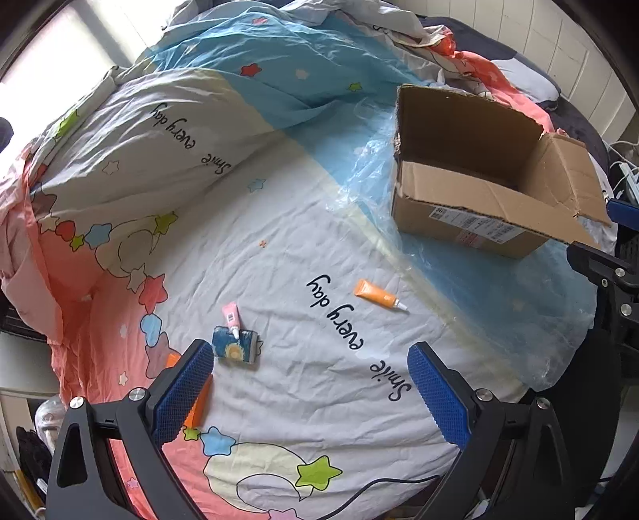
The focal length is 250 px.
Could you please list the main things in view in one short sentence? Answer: A cardboard box, clear plastic, two small tubes, a small blue pack and an orange item lie on patterned bedding between two gripper jaws.
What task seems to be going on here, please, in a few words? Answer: Picking up small items from a bed
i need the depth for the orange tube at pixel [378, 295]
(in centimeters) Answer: 32.1 centimeters.
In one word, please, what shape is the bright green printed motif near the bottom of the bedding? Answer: Star
